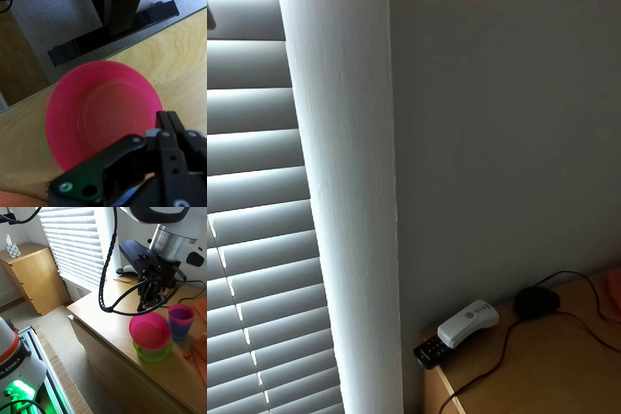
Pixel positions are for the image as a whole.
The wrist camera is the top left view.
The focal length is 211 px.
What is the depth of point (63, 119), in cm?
18.5
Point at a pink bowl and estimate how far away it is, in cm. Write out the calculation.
Pixel: (105, 106)
Edges: (45, 130), (149, 83)
Size in pixels = √((149 − 45)² + (130 − 83)²) = 114 px
True size ≈ 9.8 cm
Distance from the camera = focal length × true size ÷ size in pixels = 211 × 9.8 ÷ 114 = 18.1 cm
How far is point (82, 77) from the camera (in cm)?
18.5
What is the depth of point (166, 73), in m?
0.293
